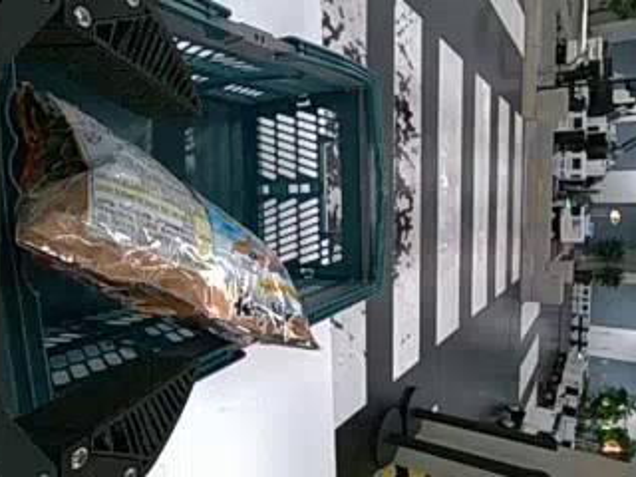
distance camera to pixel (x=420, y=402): 9.7 feet
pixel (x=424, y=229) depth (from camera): 9.5 feet
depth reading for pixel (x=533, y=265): 20.7 feet
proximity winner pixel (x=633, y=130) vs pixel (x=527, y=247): pixel (x=527, y=247)
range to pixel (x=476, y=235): 12.9 feet
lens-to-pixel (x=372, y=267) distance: 1.3 feet
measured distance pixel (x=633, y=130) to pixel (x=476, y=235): 36.5 feet
